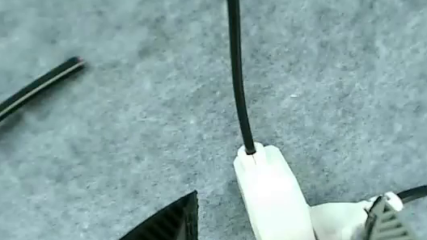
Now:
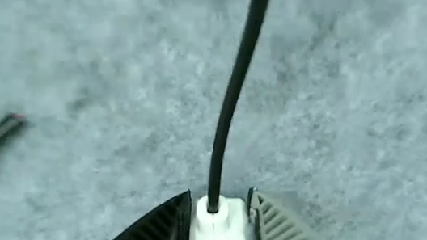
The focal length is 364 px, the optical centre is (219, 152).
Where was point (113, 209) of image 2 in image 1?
[150, 160]
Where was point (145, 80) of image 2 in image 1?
[204, 36]
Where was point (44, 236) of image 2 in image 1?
[76, 183]
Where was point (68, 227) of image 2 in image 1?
[102, 175]
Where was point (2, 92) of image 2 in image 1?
[69, 33]
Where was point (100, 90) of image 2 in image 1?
[161, 41]
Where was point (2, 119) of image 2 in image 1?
[63, 60]
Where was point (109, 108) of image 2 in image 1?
[166, 60]
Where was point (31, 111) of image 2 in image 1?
[92, 55]
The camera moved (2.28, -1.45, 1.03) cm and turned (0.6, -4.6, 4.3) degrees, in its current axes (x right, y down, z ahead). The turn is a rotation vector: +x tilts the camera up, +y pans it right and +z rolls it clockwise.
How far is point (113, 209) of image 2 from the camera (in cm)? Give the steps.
In image 1: (150, 160)
Lens distortion: small
With the camera's turn undone = (150, 160) rotated by (-0.6, 4.6, -4.3) degrees = (181, 168)
Shift in x = 181 - 113 = 68 px
Pixels from centre = 181 - 219 = -38 px
Depth = (focal length * move right - pixels from centre * move ahead) / shift = (364 * 2.28 - (-38) * 1.03) / 68 = (829.92 - (-39.14)) / 68 = 869.06 / 68 = 12.8 cm
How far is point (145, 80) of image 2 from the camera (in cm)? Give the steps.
In image 1: (204, 36)
Lens distortion: small
With the camera's turn undone = (204, 36) rotated by (-0.6, 4.6, -4.3) degrees = (225, 41)
Shift in x = 225 - 145 = 80 px
Pixels from centre = 225 - 219 = 6 px
Depth = (focal length * move right - pixels from centre * move ahead) / shift = (364 * 2.28 - 6 * 1.03) / 80 = (829.92 - 6.18) / 80 = 823.74 / 80 = 10.3 cm
